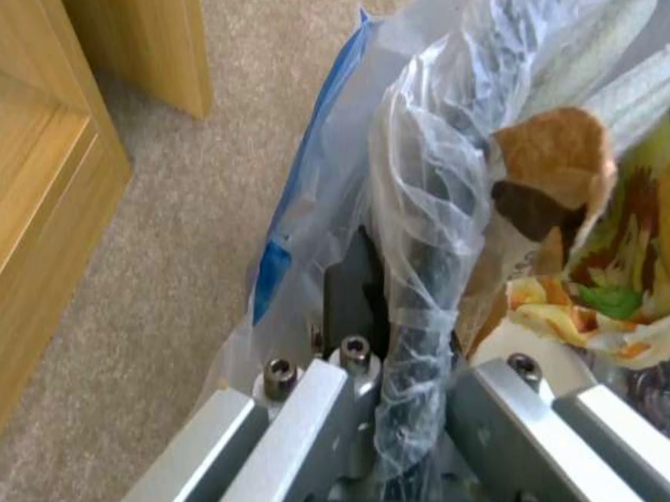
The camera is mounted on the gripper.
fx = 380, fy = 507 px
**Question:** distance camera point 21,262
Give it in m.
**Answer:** 0.29 m

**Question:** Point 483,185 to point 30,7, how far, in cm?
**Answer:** 32 cm

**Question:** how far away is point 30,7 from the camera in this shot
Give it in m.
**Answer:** 0.26 m

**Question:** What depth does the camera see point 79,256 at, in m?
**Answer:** 0.36 m

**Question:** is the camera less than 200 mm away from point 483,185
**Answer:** yes

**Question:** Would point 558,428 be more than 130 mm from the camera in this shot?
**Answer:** no

